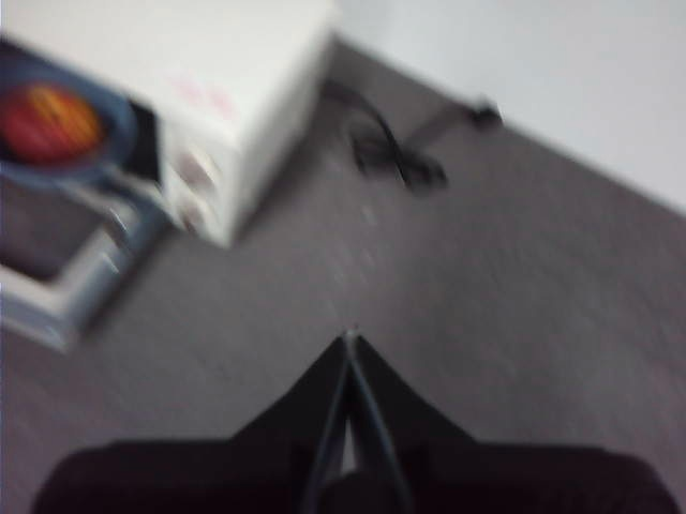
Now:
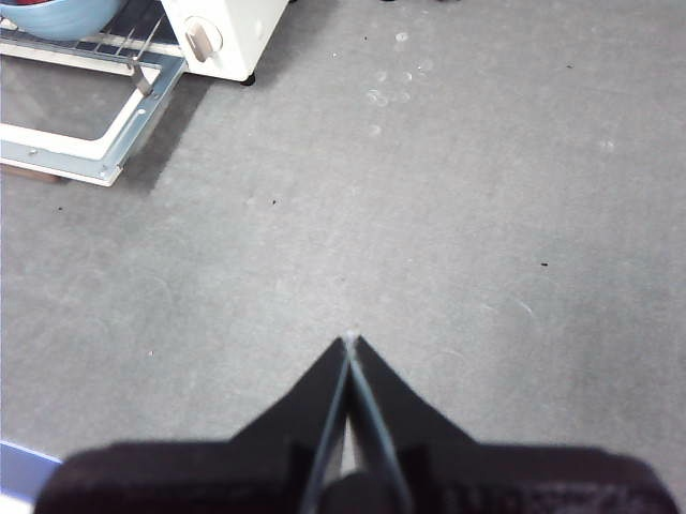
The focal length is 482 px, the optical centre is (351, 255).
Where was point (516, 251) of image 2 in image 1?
hidden
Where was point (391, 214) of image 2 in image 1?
hidden
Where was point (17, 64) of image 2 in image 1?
out of view
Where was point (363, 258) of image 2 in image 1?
hidden
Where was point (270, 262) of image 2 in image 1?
hidden
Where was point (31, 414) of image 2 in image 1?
out of view
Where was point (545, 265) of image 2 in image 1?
hidden
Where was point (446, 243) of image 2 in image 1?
hidden
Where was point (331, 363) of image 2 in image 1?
on the gripper
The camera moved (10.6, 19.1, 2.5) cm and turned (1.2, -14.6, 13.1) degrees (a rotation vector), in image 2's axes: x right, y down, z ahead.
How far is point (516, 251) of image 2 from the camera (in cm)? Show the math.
In image 1: hidden, so can't triangulate
Depth ≈ 41.8 cm
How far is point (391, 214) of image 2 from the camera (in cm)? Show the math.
In image 1: hidden, so can't triangulate
Depth ≈ 44.1 cm
